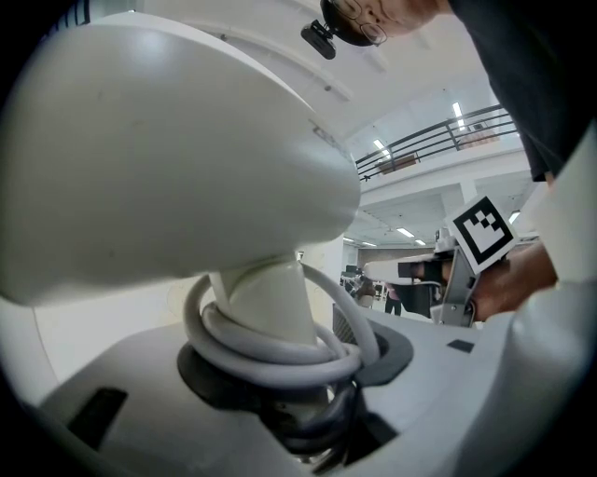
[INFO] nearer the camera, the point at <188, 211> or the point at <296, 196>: The point at <188, 211>.
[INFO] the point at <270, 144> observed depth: 4.8 cm.
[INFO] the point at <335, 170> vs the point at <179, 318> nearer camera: The point at <335, 170>.
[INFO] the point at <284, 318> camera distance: 6.6 cm.
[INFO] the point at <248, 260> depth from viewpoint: 6.7 cm.
